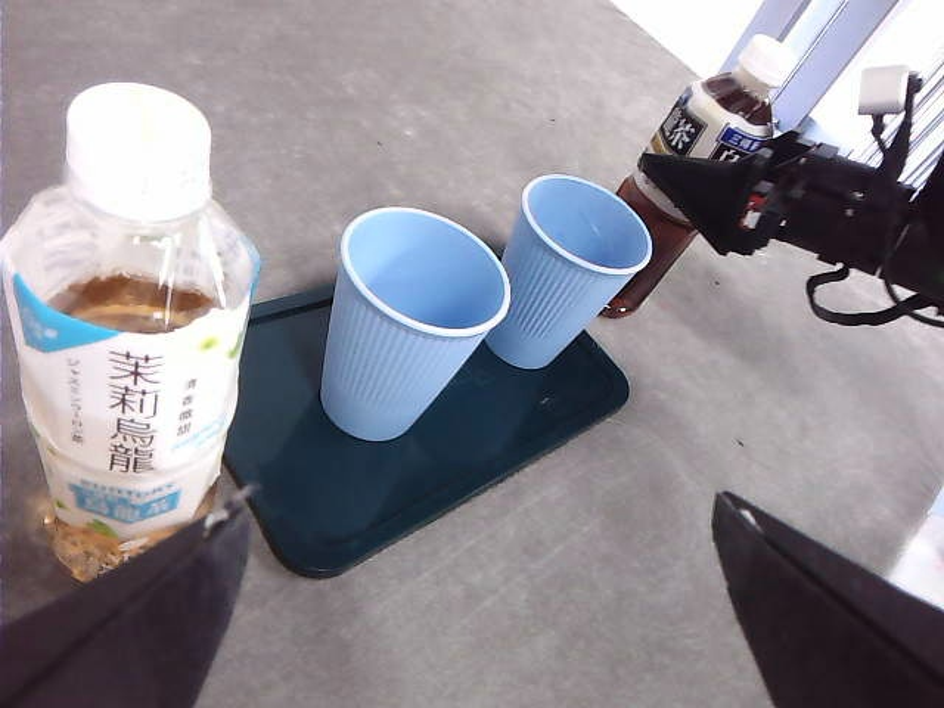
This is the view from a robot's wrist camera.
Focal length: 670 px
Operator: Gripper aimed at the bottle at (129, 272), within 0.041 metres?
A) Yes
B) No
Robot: B
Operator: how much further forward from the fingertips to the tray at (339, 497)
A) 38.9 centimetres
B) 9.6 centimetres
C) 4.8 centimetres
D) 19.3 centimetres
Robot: D
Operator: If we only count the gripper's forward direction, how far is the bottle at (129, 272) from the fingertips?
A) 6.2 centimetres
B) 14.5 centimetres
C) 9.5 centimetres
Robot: A
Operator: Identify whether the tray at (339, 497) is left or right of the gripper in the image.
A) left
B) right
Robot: A
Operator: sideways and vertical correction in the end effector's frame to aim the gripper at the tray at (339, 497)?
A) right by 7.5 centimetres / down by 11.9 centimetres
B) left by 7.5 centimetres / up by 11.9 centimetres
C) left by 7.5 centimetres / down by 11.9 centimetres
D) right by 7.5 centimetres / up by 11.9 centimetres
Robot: C
